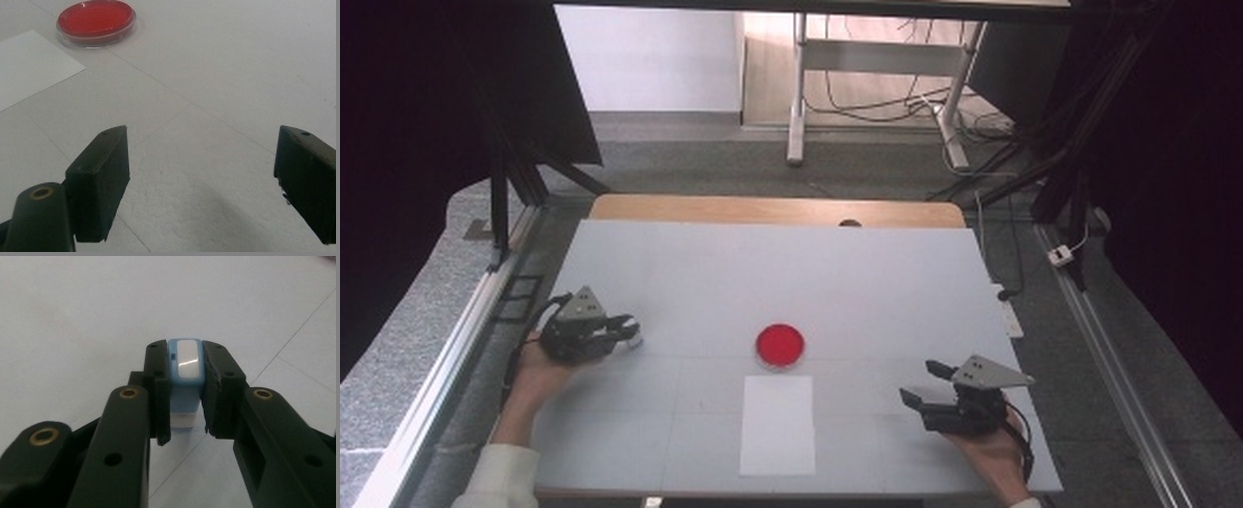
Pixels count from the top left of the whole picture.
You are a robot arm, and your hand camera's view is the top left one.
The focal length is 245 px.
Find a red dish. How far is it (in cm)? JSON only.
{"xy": [97, 22], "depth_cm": 24.5}
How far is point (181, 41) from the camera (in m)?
0.243
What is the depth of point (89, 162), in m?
0.071
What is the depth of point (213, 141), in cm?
16.2
